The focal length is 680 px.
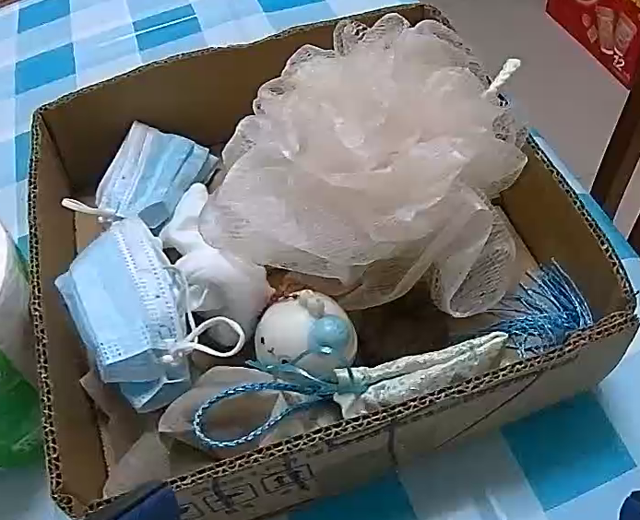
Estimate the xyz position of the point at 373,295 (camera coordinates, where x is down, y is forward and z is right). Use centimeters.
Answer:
(1.6, 31.5, 2.4)

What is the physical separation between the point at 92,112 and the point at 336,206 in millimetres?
196

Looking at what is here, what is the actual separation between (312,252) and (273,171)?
0.043 m

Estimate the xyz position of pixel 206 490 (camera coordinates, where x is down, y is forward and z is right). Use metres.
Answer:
(0.088, 0.252, -0.045)

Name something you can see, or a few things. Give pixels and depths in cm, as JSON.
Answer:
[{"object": "cardboard box", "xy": [334, 467], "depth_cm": 27.5}]

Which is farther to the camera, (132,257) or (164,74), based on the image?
(164,74)

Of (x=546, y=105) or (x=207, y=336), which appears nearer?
(x=207, y=336)

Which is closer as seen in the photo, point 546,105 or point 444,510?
point 444,510

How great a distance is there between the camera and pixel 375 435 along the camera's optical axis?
0.261 metres

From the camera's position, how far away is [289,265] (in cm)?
30.1

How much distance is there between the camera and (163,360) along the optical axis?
282mm

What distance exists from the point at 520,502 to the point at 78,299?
0.725 ft

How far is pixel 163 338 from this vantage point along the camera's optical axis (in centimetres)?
28.5

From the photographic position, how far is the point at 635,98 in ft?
2.321

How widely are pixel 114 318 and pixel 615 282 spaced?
0.218 metres

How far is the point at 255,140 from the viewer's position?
1.065 ft

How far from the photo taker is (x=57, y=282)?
0.304 m

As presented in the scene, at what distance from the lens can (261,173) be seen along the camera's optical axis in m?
0.308
